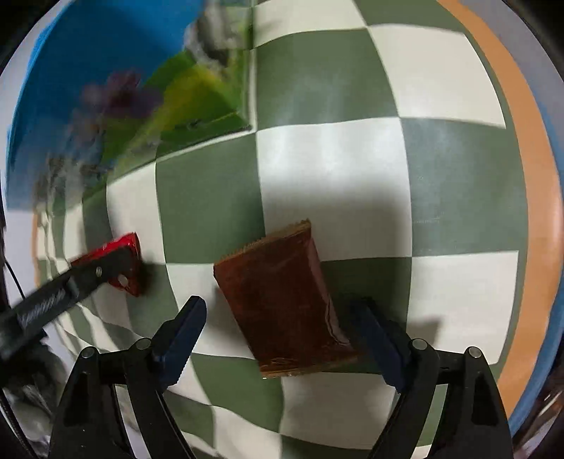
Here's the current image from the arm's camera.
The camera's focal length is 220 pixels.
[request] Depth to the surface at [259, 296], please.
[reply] 105 millimetres
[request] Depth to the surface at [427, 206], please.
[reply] 80 millimetres
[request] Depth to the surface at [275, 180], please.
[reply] 102 millimetres
